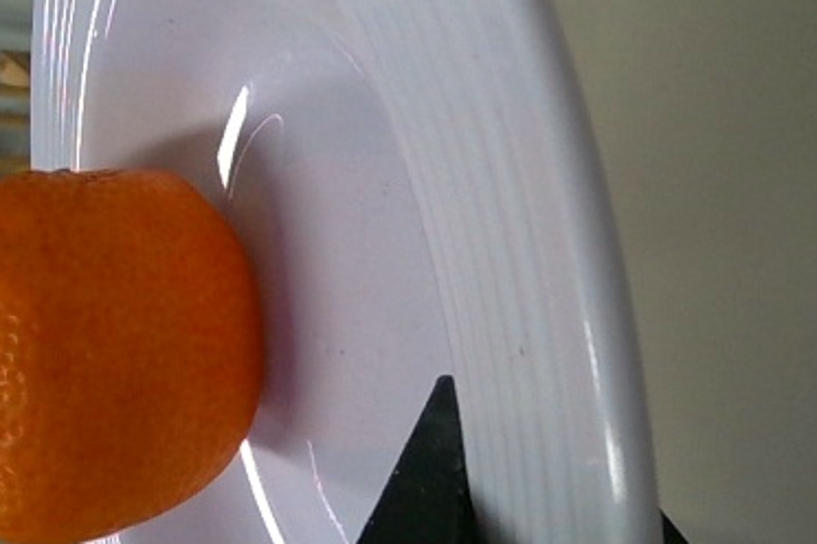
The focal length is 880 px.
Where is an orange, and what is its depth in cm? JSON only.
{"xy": [71, 330], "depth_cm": 13.6}
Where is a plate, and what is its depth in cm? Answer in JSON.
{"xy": [295, 7], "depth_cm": 13.9}
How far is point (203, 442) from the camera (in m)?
0.15
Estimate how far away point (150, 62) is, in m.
0.18
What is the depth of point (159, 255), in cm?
14.9
